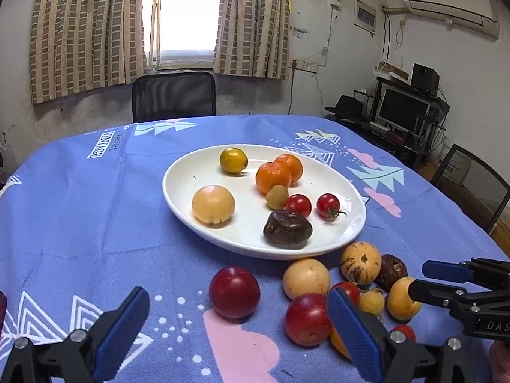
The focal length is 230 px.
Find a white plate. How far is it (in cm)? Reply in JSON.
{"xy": [198, 168], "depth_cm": 33.2}
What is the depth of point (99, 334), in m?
0.066
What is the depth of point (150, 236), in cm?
23.4
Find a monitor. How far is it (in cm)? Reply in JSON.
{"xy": [401, 109], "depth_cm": 124.9}
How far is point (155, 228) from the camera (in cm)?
24.5
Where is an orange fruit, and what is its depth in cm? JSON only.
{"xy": [271, 174], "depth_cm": 28.3}
